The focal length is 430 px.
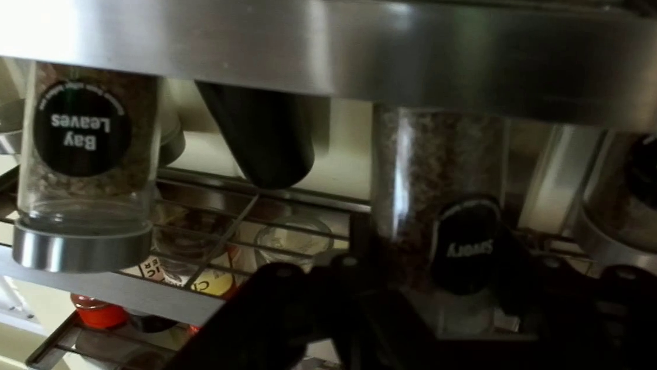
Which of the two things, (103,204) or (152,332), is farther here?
(152,332)

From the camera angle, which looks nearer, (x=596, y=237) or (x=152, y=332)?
(x=596, y=237)

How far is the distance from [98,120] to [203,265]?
0.088 m

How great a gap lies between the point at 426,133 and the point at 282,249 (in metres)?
0.121

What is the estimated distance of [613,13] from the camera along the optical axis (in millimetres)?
86

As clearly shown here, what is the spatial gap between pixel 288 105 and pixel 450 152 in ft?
0.268

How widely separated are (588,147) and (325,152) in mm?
123

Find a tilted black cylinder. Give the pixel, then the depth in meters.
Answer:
(265, 134), 0.184 meters

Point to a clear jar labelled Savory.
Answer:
(408,157)

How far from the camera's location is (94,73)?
0.140 meters

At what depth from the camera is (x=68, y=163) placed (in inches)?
5.60

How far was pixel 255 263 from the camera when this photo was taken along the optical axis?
21.2cm

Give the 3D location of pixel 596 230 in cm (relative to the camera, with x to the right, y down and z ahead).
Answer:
(10.1, 1.7, 15.9)

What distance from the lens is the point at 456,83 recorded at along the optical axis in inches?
3.95

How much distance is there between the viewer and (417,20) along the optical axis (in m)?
0.096

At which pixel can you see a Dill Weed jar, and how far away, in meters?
(652, 192), 0.136 meters

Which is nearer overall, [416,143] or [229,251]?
[416,143]

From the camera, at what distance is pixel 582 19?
85 mm

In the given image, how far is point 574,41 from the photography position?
0.289ft

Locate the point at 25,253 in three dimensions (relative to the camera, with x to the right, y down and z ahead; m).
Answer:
(-0.101, 0.023, 0.147)
